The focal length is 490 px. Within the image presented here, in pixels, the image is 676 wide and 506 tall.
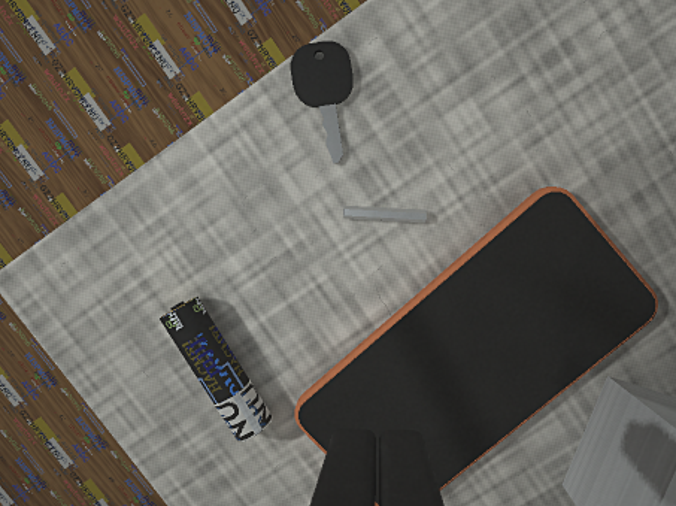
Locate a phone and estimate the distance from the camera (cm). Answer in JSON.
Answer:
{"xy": [488, 338], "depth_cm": 21.0}

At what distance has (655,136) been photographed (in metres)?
0.203

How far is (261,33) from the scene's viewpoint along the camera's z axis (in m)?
1.031

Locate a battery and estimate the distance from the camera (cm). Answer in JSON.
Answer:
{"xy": [217, 369], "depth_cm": 20.9}

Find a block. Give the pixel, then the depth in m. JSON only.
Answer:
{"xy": [655, 470], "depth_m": 0.171}

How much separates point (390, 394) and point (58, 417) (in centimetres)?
122.2

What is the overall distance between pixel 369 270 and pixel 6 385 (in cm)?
127.8

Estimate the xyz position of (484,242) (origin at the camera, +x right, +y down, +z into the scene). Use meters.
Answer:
(0.062, -0.004, 0.205)

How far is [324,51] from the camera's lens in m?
0.203

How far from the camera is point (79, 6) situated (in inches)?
41.16

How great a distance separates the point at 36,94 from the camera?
42.31 inches

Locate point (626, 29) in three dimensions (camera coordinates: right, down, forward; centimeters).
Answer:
(11.9, -9.2, 19.8)

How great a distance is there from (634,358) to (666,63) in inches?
5.04

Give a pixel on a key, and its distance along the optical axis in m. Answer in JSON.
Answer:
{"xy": [324, 85], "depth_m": 0.205}

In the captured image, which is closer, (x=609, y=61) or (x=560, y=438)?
(x=609, y=61)

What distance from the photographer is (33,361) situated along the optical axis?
1.157 meters

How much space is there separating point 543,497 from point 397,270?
0.428 ft

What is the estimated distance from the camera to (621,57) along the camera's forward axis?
0.654 ft

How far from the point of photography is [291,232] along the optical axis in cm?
21.7
